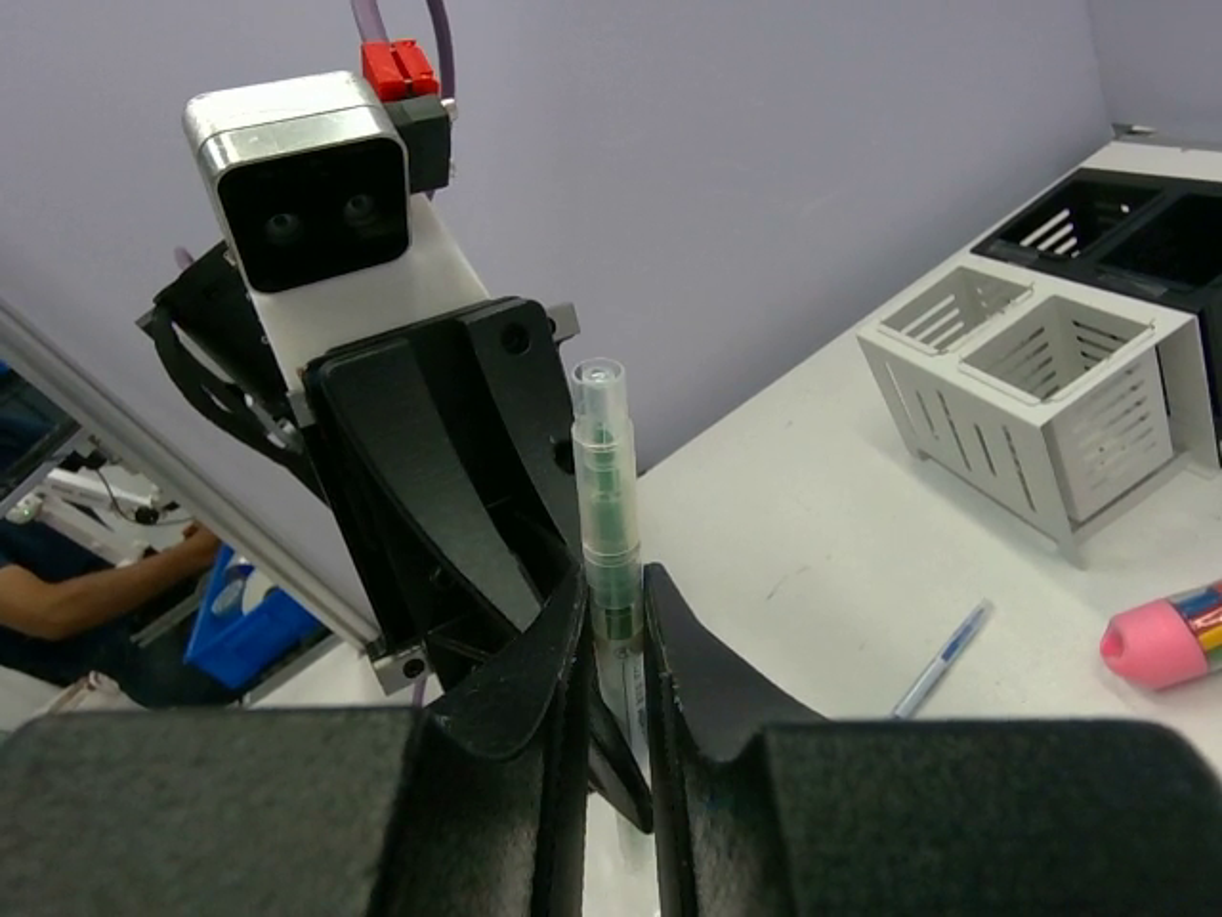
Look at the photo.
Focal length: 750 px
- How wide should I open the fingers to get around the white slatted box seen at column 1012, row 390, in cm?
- 18 centimetres
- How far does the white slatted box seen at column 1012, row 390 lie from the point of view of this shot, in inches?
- 17 inches
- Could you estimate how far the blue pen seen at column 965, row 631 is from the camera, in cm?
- 49 centimetres
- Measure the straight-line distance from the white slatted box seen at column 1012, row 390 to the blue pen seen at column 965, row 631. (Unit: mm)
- 161 millimetres
